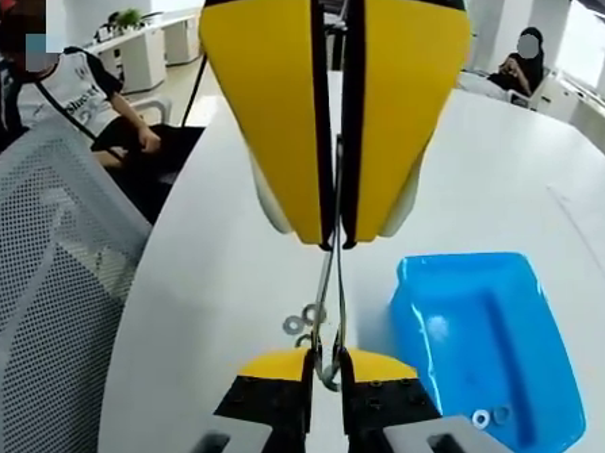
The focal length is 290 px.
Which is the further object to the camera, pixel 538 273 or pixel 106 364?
pixel 538 273

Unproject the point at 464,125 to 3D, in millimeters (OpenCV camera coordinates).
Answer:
(323, -206, 484)

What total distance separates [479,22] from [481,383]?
15.688ft

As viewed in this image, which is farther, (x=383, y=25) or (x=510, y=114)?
(x=510, y=114)

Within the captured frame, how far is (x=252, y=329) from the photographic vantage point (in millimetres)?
205

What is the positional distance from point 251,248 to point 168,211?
11.0cm

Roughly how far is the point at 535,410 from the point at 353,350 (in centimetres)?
18.6

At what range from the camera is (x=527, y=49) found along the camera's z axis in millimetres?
1414

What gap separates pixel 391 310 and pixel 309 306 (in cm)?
6.5

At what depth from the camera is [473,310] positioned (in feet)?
0.685

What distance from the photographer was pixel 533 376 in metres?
0.145

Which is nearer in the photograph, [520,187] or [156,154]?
[520,187]

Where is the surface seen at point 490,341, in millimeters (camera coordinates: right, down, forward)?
(154, 98, 187)

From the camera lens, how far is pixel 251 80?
4.4 cm

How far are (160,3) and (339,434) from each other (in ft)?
17.281

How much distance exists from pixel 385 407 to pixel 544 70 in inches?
107.76

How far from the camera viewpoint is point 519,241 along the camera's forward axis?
0.269 m

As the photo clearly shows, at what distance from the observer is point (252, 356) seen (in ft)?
0.622

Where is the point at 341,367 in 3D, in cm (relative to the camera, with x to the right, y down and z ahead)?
(1.3, 5.2, 9.6)

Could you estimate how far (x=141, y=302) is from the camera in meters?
0.213

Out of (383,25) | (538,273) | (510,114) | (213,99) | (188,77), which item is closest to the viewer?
(383,25)

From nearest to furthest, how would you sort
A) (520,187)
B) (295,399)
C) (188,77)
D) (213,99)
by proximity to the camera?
(295,399) < (520,187) < (213,99) < (188,77)

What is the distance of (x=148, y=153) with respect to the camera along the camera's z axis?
2.440 ft
